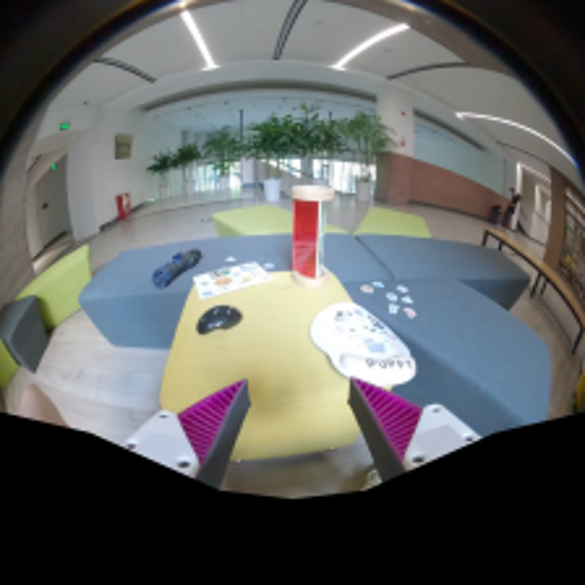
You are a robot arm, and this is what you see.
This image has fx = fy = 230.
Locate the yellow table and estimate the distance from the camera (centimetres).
275,366, 38 centimetres
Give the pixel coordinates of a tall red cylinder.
309,231
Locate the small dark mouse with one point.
220,319
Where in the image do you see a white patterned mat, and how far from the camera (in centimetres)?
351,335, 44 centimetres
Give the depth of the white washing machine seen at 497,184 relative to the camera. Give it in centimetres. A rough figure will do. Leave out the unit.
Not found
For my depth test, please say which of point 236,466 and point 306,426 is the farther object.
point 236,466
